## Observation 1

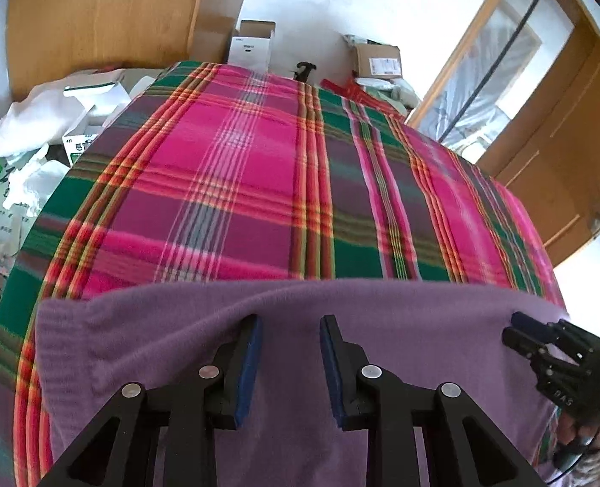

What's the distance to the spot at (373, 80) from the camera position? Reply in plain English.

That's 34.9 in.

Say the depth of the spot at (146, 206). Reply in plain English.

I'd estimate 5.7 in.

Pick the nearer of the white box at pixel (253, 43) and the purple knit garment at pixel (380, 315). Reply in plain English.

The closer one is the purple knit garment.

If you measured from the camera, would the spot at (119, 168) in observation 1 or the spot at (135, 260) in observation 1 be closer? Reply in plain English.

The spot at (135, 260) in observation 1 sits closer.

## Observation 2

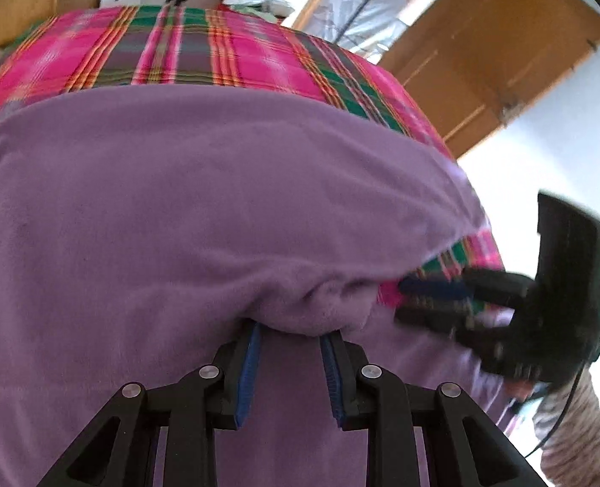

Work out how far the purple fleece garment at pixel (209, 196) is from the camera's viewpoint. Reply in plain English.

Looks like 5.4 in.

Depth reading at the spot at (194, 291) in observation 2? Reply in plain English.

4.3 in.

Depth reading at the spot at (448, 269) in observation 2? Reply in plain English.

It's about 9.5 in away.

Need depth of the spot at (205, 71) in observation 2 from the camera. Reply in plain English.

It's roughly 7.9 in from the lens.

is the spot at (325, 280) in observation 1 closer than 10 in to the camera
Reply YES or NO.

YES

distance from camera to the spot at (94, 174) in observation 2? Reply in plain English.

About 4.2 in.

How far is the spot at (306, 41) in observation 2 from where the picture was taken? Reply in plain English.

The camera is 14.3 in from the spot at (306, 41) in observation 2.

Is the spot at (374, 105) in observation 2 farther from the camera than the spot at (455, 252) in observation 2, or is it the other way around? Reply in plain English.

The spot at (374, 105) in observation 2 is farther.

